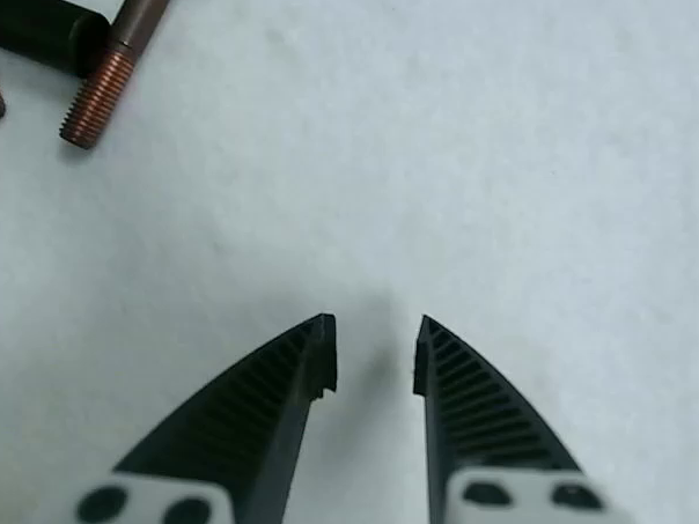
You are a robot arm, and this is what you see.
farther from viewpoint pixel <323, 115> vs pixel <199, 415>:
pixel <323, 115>
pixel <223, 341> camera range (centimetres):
15.6
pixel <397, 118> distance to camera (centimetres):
15.6
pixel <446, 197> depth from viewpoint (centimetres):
15.5
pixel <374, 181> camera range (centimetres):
15.4
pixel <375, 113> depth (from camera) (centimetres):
15.6
